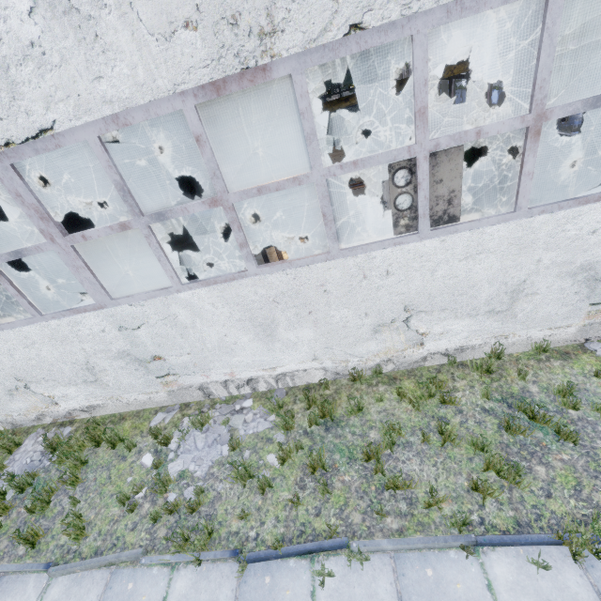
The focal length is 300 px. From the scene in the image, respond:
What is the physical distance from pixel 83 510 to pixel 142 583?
1.95 meters

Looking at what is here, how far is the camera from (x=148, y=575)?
4.22 metres

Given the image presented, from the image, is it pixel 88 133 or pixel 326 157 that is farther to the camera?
pixel 326 157

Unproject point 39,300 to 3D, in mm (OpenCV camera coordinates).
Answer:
(-11389, -21, 13133)

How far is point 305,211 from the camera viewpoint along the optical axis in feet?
35.3

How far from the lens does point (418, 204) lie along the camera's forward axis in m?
4.10

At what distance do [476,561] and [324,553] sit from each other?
1.81 meters

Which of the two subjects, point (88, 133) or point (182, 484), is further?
point (182, 484)

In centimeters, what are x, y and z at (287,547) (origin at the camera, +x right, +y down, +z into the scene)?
(-17, 325, 395)

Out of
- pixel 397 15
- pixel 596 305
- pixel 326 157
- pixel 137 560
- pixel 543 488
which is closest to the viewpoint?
pixel 397 15

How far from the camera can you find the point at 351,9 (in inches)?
117

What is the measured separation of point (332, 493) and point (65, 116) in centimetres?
608

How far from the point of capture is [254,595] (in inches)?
148

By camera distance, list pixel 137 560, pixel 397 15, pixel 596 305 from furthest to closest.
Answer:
pixel 596 305 > pixel 137 560 > pixel 397 15

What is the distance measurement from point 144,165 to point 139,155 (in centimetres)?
1403

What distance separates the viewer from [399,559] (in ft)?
12.1

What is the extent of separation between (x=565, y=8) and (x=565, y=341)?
6269mm

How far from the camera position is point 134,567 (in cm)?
434

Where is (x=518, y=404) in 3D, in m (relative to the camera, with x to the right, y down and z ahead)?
(3.51, 1.67, 4.83)

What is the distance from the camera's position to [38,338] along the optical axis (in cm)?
564

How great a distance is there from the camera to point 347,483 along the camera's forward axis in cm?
453

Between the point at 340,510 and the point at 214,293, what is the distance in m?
3.75

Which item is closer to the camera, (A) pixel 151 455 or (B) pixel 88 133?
(B) pixel 88 133
